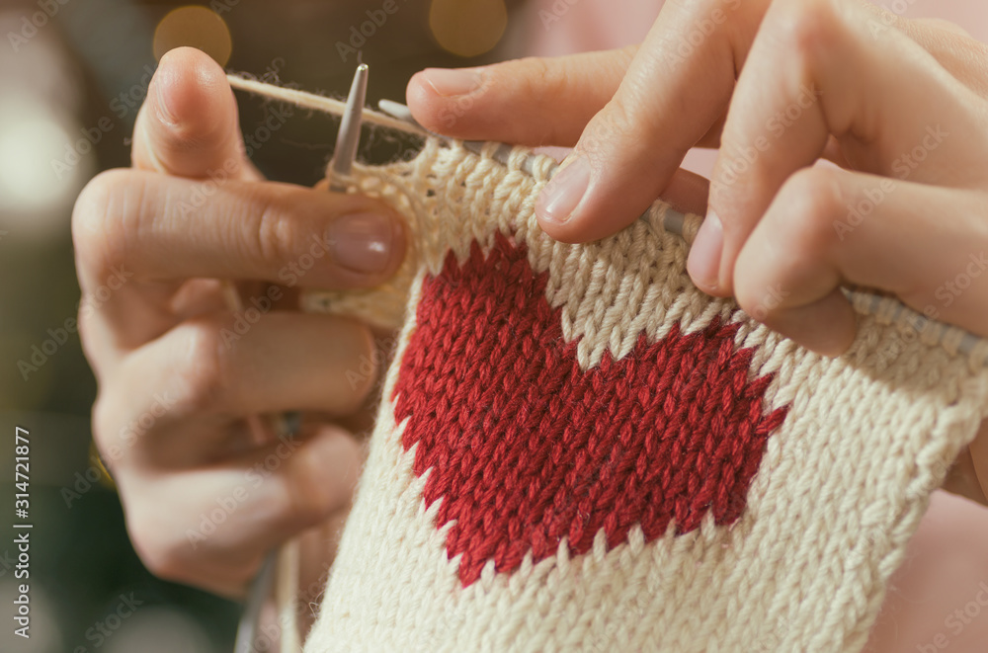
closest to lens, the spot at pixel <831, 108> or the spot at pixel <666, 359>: the spot at pixel <831, 108>
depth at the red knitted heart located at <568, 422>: 131 millimetres
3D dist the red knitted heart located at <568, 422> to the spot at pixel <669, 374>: 19 millimetres
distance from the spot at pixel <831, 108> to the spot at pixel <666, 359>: 47 millimetres
